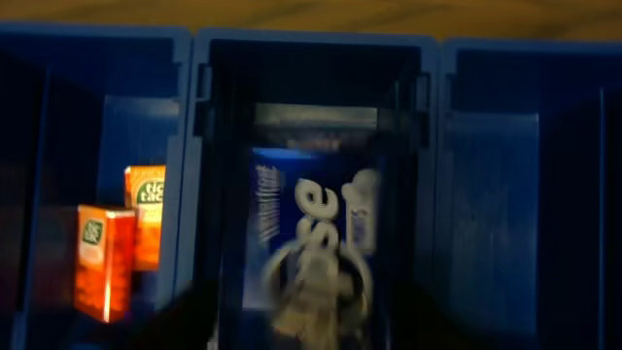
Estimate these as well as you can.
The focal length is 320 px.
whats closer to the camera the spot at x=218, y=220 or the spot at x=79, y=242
Of the spot at x=218, y=220 and the spot at x=79, y=242, the lower depth value goes to the spot at x=218, y=220.
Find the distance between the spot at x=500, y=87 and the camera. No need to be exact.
The spot at x=500, y=87 appears at a camera distance of 6 inches.
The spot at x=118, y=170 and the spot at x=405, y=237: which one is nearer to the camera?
Measured from the camera, the closer of the spot at x=118, y=170 and the spot at x=405, y=237 is the spot at x=405, y=237.
